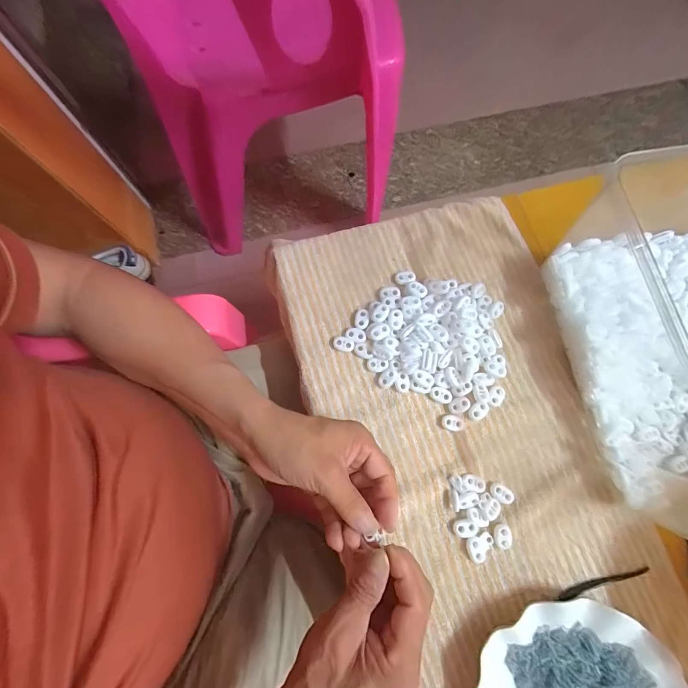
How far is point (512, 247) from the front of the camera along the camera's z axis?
0.386m

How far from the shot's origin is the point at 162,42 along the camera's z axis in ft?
1.553

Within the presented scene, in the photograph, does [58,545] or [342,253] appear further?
[342,253]

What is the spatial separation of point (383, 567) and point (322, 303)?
0.815 feet

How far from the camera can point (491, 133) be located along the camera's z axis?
1.034 m

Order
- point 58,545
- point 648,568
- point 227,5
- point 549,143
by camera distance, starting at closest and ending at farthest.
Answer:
point 58,545, point 648,568, point 227,5, point 549,143

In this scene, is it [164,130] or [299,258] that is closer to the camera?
[299,258]

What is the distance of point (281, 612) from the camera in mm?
351

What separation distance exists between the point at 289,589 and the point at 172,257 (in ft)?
2.775

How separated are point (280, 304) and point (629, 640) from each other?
1.443 feet

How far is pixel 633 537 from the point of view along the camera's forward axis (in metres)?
0.318

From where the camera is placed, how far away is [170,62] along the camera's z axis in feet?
1.693

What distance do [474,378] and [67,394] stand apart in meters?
0.345

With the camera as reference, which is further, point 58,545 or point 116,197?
point 116,197

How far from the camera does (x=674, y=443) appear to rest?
338 millimetres

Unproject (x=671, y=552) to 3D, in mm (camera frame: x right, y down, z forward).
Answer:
(310, 197, 317)

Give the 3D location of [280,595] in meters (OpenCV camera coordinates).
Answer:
(-0.068, 0.270, 0.362)

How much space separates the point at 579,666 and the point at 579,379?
0.801 ft

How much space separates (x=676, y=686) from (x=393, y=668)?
255 millimetres

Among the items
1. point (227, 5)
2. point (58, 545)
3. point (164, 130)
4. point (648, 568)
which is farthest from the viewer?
point (164, 130)

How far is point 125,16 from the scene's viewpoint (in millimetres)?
443

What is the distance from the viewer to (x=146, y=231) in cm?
86.9

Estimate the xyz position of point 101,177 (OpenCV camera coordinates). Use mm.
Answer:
(-523, -357, 723)
